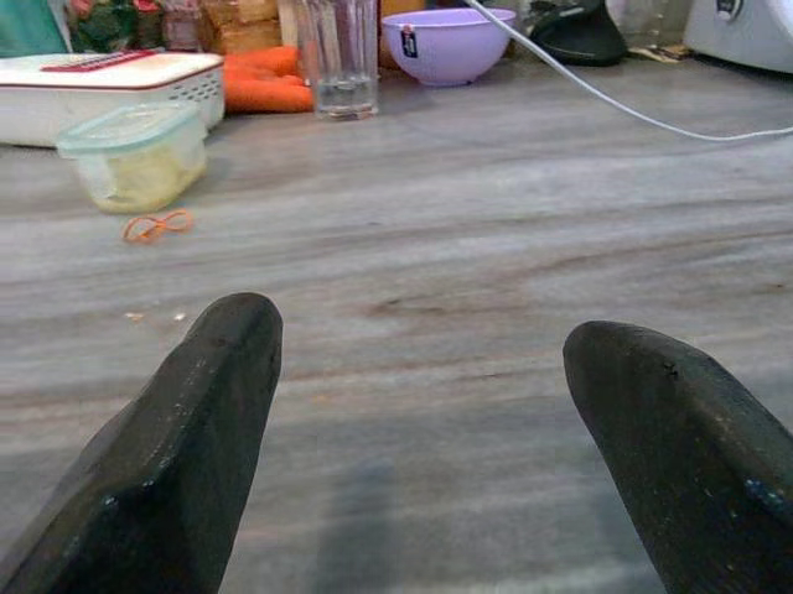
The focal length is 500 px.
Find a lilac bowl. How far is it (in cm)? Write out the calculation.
Pixel: (450, 46)
Opposite edges: (391, 50), (507, 44)
Span in the image = √((507 - 391)² + (50 - 44)²) = 116 px
Real span ≈ 11.9 cm
Depth = focal length × real span / span in the image = 500 × 11.9 / 116 = 51.3 cm
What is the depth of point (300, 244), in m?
0.254
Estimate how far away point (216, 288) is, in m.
0.224
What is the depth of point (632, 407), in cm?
8.1
